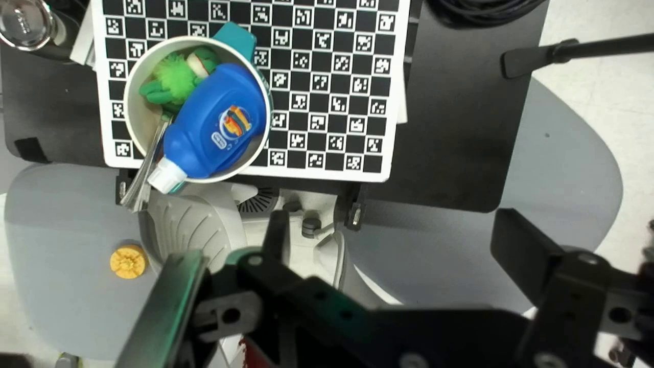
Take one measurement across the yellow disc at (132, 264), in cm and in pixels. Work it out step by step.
Actual span ~ 7.4 cm
Edges: (117, 249), (141, 274)
Apparent span = sqrt((141 - 117)**2 + (274 - 249)**2) = 35 px
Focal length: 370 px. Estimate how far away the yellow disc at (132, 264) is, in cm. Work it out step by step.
Distance from the camera = focal length * actual span / apparent span = 370 * 7.4 / 35 = 78.2 cm
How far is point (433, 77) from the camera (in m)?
0.45
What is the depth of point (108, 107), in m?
0.41
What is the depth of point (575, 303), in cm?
8.9
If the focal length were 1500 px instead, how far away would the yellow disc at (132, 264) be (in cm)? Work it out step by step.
Distance from the camera = focal length * actual span / apparent span = 1500 * 7.4 / 35 = 317.1 cm
